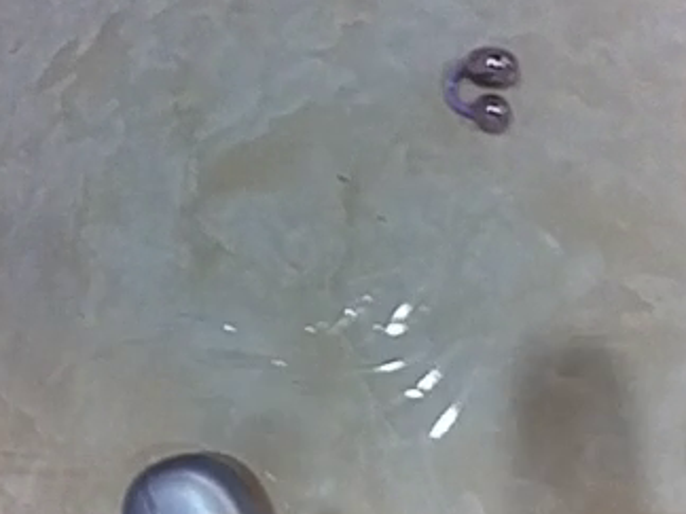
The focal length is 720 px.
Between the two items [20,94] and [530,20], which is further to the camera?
[20,94]

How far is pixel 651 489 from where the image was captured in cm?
21.7

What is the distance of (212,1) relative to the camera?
0.284 m

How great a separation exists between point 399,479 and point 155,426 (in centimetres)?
9.1

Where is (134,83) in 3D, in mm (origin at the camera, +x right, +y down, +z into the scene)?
(-86, -72, 283)

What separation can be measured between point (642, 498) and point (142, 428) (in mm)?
178

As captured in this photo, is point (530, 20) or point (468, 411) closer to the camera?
point (468, 411)

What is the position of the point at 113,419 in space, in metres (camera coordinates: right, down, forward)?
(-0.086, 0.061, 0.256)

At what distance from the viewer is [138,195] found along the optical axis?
0.893 feet

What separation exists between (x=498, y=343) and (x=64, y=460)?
0.168 metres

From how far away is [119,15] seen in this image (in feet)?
0.959

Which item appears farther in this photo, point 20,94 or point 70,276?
point 20,94

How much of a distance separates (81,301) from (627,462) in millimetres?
209

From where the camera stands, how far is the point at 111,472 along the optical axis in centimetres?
25.3

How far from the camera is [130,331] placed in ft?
0.859

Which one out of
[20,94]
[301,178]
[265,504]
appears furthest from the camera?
[20,94]

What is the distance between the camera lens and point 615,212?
9.33 inches

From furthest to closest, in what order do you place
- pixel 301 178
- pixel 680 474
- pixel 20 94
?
pixel 20 94, pixel 301 178, pixel 680 474

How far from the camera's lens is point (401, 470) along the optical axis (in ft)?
0.766

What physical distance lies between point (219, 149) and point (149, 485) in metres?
0.126

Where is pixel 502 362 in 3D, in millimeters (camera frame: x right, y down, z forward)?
(53, 35, 235)

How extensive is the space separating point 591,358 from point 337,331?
0.087 metres

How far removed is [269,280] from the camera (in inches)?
10.06
